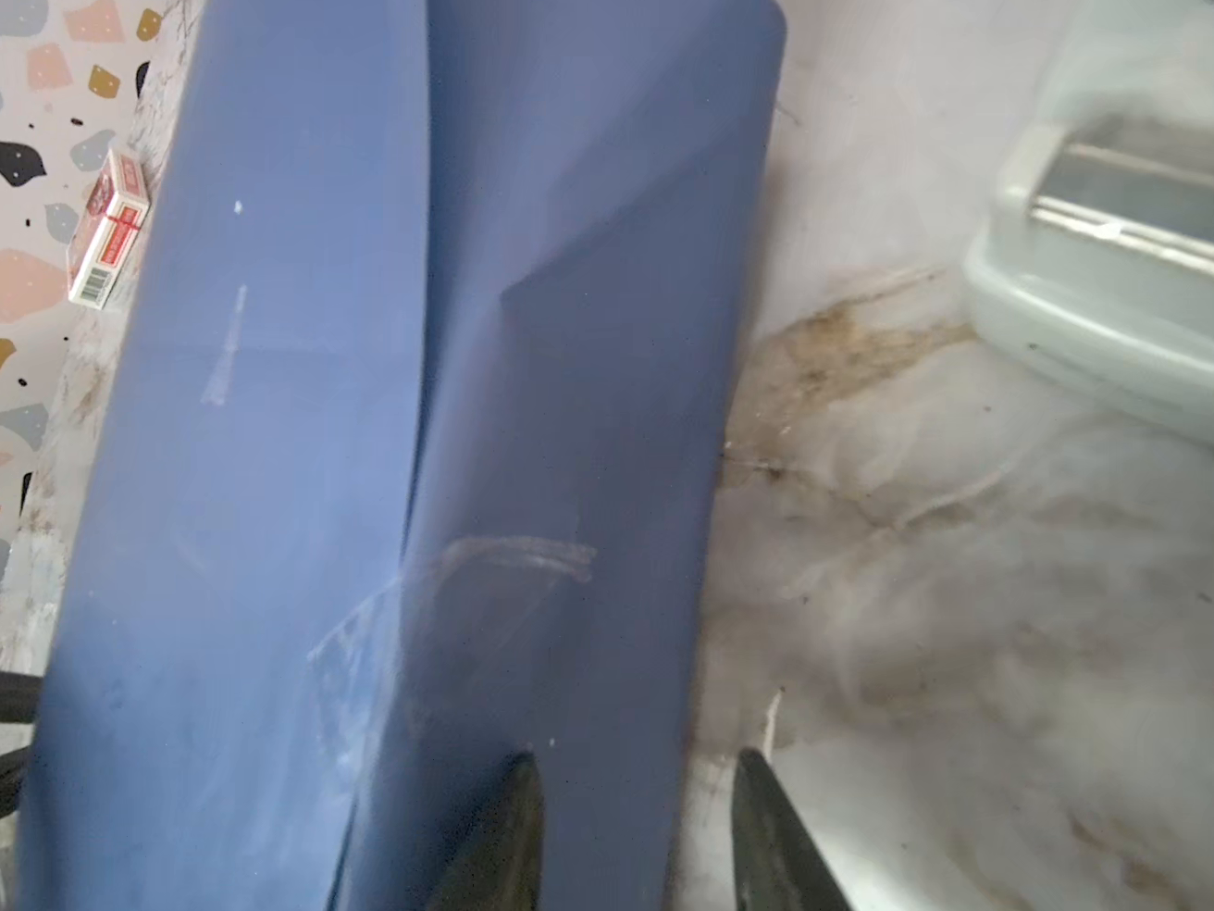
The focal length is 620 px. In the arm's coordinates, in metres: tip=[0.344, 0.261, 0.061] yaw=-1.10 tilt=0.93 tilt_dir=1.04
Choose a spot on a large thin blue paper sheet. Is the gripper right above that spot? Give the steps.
Large thin blue paper sheet: pixel (387, 567)
Where the gripper would land: (752, 740)
Gap right in the picture ≈ -0.015 m
Gap up in the picture ≈ 0.029 m
Picture right, in the arm's axes = (cos(yaw), sin(yaw)) = (cos(-1.10), sin(-1.10)) = (0.454, -0.891)
Picture up, in the arm's axes = (-sin(yaw), cos(yaw)) = (0.891, 0.454)
Move = gap right × picture right + gap up × picture up = -0.015 × (0.454, -0.891) + 0.029 × (0.891, 0.454) = (0.019, 0.027) m
Target = tip + move = (0.344, 0.261) + (0.019, 0.027) = (0.363, 0.288) m
Distance to move = √(0.019² + 0.027²) = 0.033 m
Lined up (within 0.02 m)? 0.033 ≥ 0.02, so no
